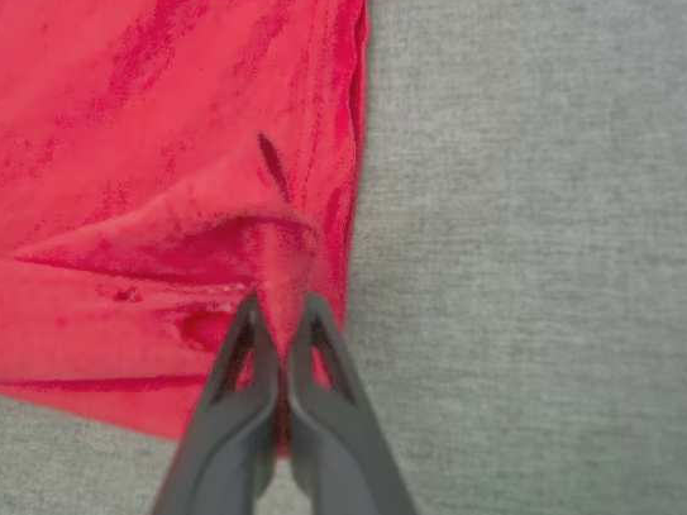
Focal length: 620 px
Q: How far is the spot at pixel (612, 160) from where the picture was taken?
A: Depth: 154 millimetres.
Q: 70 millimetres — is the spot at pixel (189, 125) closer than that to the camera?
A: No.
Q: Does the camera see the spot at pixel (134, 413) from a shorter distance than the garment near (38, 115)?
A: Yes.
